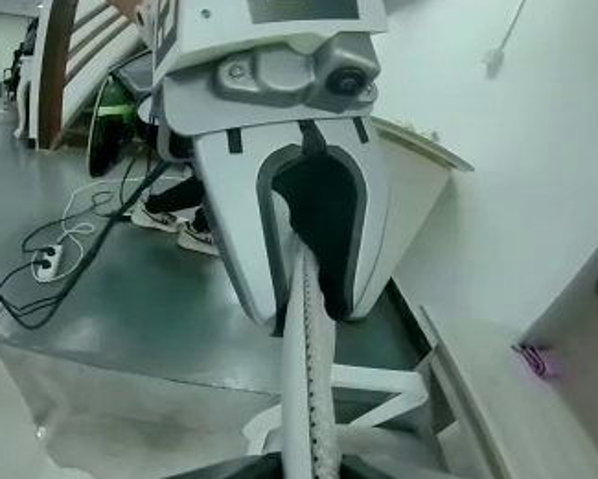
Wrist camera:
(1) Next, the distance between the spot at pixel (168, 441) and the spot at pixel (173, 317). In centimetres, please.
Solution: Looks like 42.3 cm.
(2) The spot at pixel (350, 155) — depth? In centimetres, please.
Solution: Maybe 14.7 cm.
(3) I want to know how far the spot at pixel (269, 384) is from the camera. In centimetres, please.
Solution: Somewhere near 76.5 cm.
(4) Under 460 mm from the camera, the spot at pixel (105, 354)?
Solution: no
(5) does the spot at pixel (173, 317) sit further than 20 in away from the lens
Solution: yes
